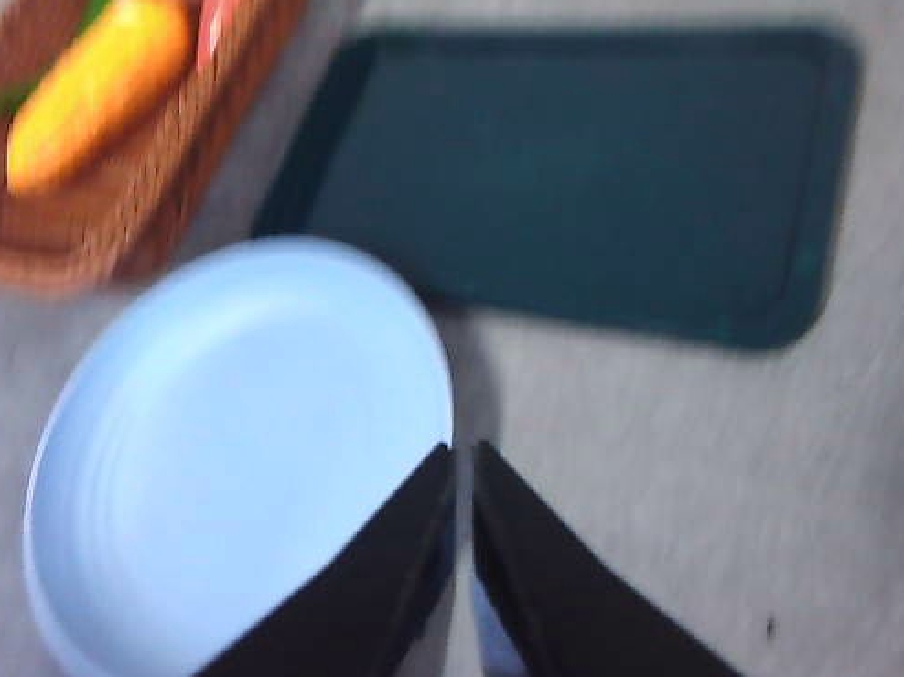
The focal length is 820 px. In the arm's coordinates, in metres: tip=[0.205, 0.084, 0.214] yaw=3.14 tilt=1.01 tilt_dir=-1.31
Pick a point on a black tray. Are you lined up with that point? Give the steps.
Black tray: pixel (634, 180)
Going straight down, the gripper lands at: (680, 660)
Error right in the image ≈ 0.009 m (as if seen from straight overhead; perspective puts the point's pixel left of the landing spot)
Error up in the image ≈ 0.190 m
Image right, in the arm's axes = (cos(yaw), sin(yaw)) = (cos(3.14), sin(3.14)) = (-1.000, 0.002)
Image up, in the arm's axes = (-sin(yaw), cos(yaw)) = (-0.002, -1.000)
Move = error right × image right + error up × image up = 0.009 × (-1.000, 0.002) + 0.190 × (-0.002, -1.000) = (-0.009, -0.190) m
New position = tip + move = (0.205, 0.084) + (-0.009, -0.190) = (0.196, -0.106) m
Length of the move = √((-0.009)² + (-0.190)²) = 0.190 m
Lined up (within 0.02 m)? 0.190 ≥ 0.02, so no
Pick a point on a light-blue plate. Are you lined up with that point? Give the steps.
Light-blue plate: pixel (235, 427)
Going straight down, the gripper lands at: (680, 660)
Error right in the image ≈ -0.184 m
Error up in the image ≈ 0.104 m
Image right, in the arm's axes = (cos(yaw), sin(yaw)) = (cos(3.14), sin(3.14)) = (-1.000, 0.002)
Image up, in the arm's axes = (-sin(yaw), cos(yaw)) = (-0.002, -1.000)
Move = error right × image right + error up × image up = -0.184 × (-1.000, 0.002) + 0.104 × (-0.002, -1.000) = (0.184, -0.104) m
New position = tip + move = (0.205, 0.084) + (0.184, -0.104) = (0.389, -0.020) m
Length of the move = √(0.184² + (-0.104)²) = 0.211 m
Lined up (within 0.02 m)? 0.211 ≥ 0.02, so no
